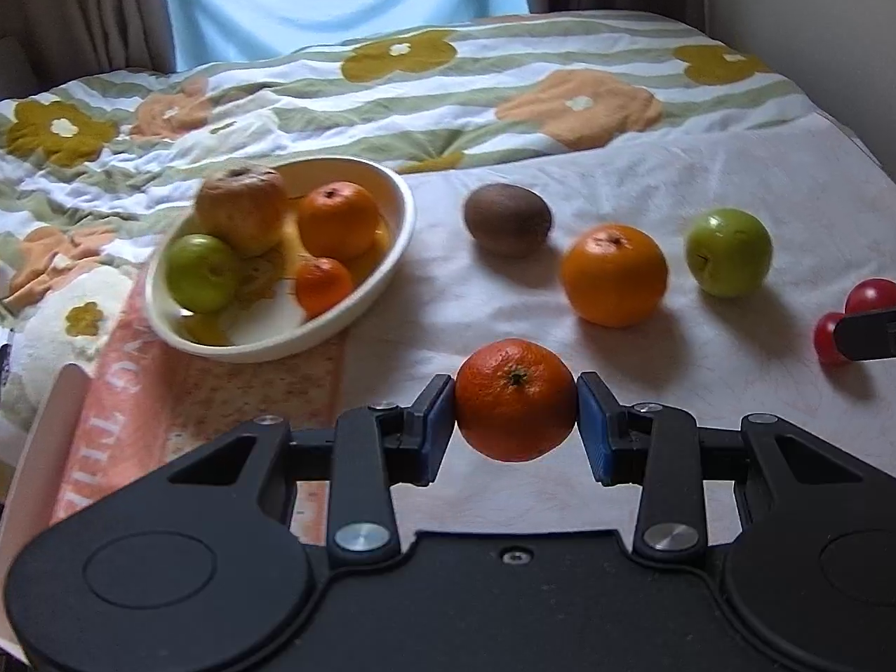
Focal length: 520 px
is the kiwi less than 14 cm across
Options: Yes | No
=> Yes
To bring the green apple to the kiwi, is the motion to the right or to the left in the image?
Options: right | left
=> left
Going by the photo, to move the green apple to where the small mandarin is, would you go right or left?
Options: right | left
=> left
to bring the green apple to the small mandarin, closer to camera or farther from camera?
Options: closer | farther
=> closer
